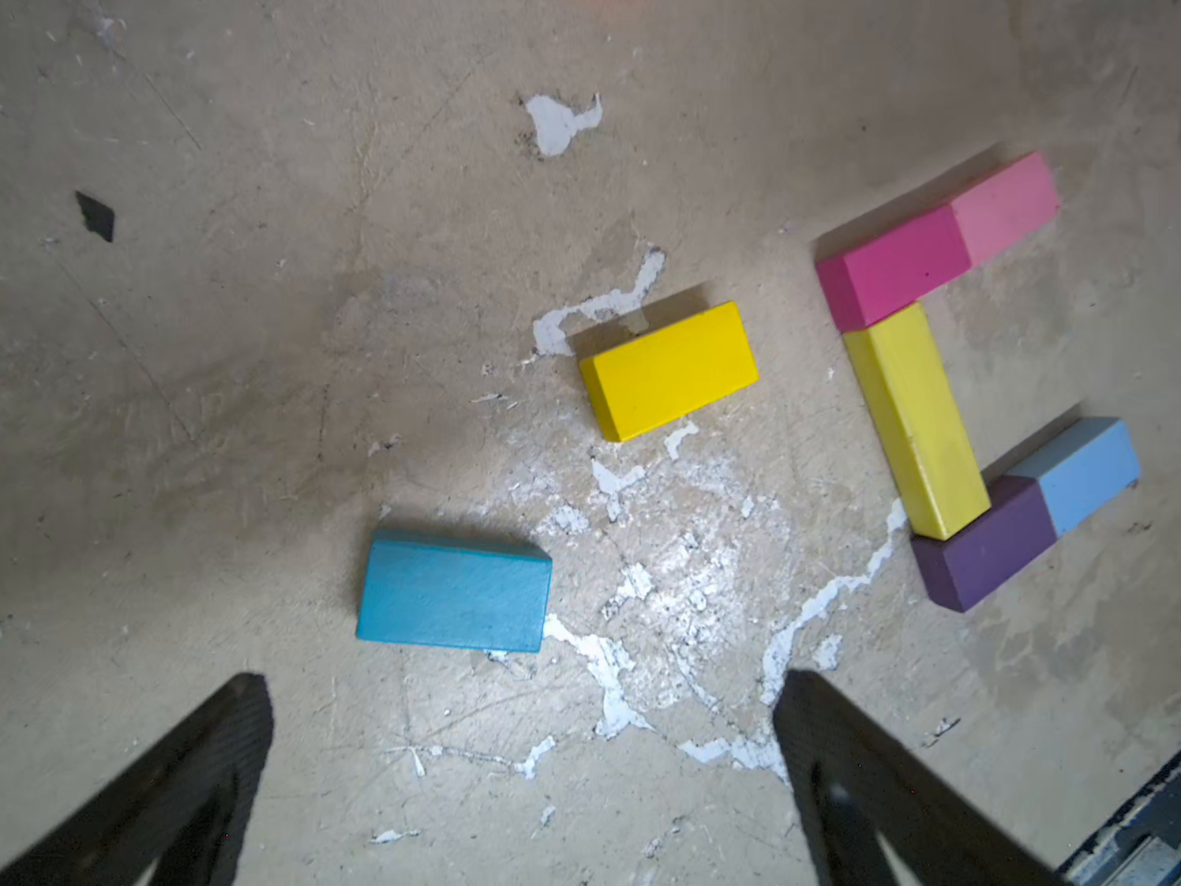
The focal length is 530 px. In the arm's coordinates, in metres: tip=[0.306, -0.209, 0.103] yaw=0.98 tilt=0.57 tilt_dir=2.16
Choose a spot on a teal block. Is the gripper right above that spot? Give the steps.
Teal block: pixel (451, 591)
Where the gripper would land: (474, 587)
Offset right in the picture ≈ -0.007 m
Offset up in the picture ≈ -0.001 m
Picture right, in the arm's axes = (cos(yaw), sin(yaw)) = (cos(0.98), sin(0.98)) = (0.557, 0.830)
Picture up, in the arm's axes = (-sin(yaw), cos(yaw)) = (-0.830, 0.557)
Move = offset right × picture right + offset up × picture up = -0.007 × (0.557, 0.830) + (-0.001) × (-0.830, 0.557) = (-0.003, -0.006) m
Goal = tip + move = (0.306, -0.209) + (-0.003, -0.006) = (0.303, -0.215) m
Distance to move = √((-0.003)² + (-0.006)²) = 0.007 m
Lined up (within 0.02 m)? 0.007 < 0.02, so yes
